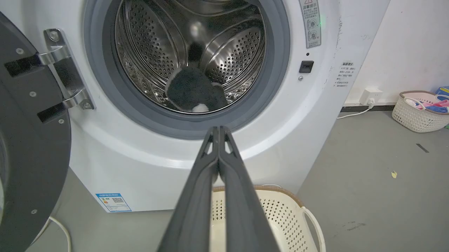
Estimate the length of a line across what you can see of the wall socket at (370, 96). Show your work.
True span ≈ 10.2 cm
Opposite edges: (362, 93), (378, 100)
Span in pixels = √((378 − 362)² + (100 − 93)²) = 17 px
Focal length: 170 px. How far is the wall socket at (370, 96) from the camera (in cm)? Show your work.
Depth = focal length × true span ÷ span in pixels = 170 × 10.2 ÷ 17 = 102.0 cm
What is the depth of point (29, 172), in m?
0.244
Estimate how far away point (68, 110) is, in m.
0.290
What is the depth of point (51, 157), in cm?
26.9
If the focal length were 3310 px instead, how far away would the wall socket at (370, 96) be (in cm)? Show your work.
Depth = focal length × true span ÷ span in pixels = 3310 × 10.2 ÷ 17 = 1986.0 cm
